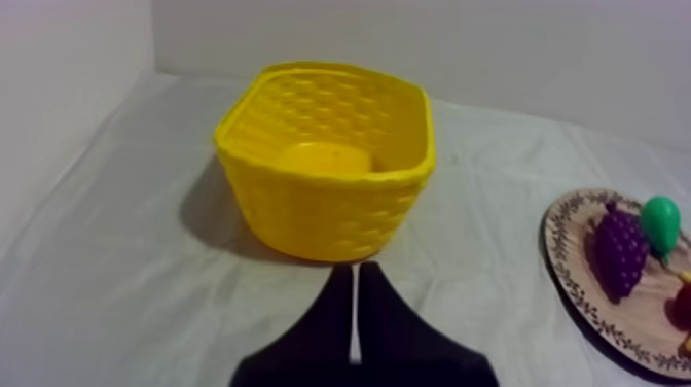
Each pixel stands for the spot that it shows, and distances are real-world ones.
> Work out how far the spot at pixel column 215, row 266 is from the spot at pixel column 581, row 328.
approx. 36.3 centimetres
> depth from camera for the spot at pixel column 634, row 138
approx. 71.0 centimetres
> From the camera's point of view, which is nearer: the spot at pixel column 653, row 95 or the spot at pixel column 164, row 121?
the spot at pixel column 164, row 121
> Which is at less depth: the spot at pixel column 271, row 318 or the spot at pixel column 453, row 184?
the spot at pixel column 271, row 318
